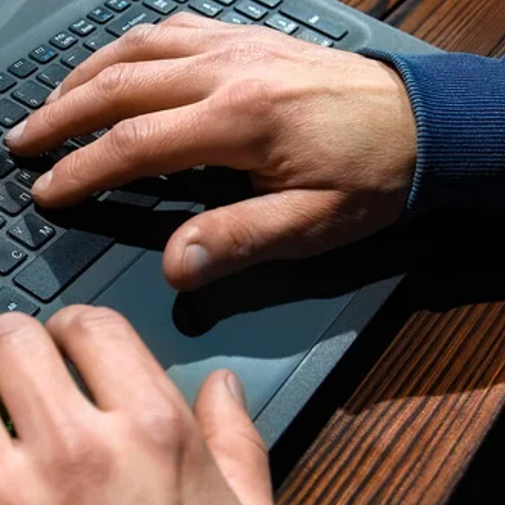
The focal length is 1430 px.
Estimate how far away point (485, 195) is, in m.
0.785
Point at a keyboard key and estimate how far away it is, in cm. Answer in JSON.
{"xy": [61, 263], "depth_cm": 73.8}
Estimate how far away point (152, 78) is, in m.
0.790
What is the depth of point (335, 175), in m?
0.750
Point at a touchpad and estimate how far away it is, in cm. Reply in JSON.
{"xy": [227, 325], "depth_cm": 72.2}
